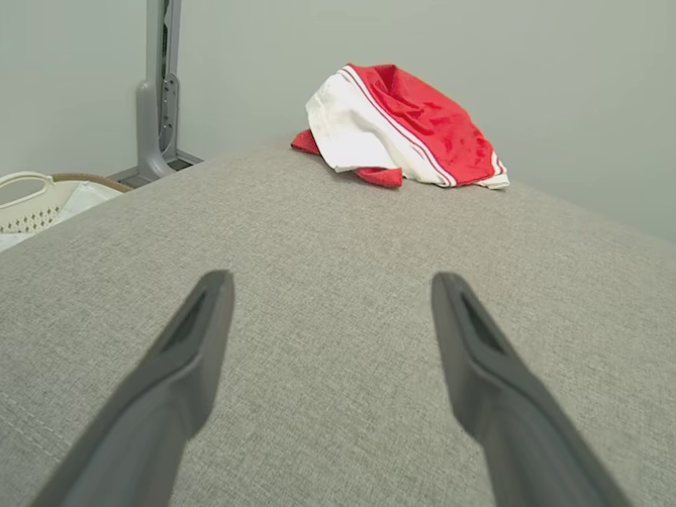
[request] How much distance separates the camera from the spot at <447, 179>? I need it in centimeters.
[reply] 45.5 cm
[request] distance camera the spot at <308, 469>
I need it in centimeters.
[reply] 21.1 cm
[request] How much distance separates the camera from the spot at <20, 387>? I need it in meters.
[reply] 0.223 m
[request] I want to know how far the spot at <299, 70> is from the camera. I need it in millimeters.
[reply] 897 mm
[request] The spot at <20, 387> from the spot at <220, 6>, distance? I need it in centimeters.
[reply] 86.9 cm
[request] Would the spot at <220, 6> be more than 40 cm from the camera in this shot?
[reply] yes
